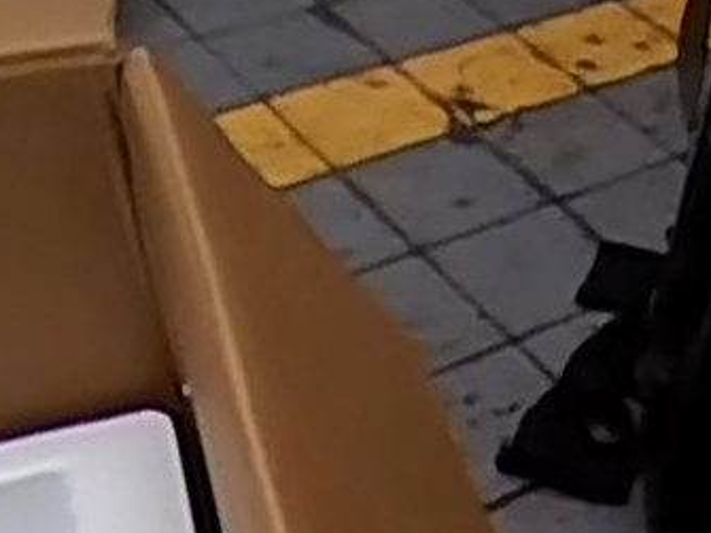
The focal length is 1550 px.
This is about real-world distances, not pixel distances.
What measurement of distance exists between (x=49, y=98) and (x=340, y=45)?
0.967 metres

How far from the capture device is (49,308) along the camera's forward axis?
36.38 inches

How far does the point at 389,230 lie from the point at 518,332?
0.192 metres

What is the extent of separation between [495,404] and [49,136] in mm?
552

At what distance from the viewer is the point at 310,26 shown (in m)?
1.795

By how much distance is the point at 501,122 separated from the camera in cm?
164.7

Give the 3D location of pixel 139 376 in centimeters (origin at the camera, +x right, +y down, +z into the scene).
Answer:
(-12.7, 6.6, 96.0)

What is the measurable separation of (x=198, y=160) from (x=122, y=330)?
0.236 m

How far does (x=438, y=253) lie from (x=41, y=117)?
2.198ft

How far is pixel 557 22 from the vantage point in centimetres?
179.1

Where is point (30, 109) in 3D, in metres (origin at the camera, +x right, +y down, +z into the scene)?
(-0.161, -0.079, 0.825)

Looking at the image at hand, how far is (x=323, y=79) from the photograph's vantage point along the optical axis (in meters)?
1.699

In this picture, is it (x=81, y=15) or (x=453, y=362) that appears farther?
(x=453, y=362)

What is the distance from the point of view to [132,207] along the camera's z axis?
87.4 cm

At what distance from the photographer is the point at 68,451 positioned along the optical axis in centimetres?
93.6

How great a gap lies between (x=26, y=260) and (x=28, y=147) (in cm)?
8.0

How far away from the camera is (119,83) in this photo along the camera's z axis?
2.688 feet

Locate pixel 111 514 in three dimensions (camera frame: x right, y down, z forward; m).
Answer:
(-0.134, 0.139, 0.895)

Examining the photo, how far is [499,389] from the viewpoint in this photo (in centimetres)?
129.6

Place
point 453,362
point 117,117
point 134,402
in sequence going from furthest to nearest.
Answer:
point 453,362
point 134,402
point 117,117

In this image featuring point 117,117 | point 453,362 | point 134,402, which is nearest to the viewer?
point 117,117

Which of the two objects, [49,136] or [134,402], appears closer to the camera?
[49,136]
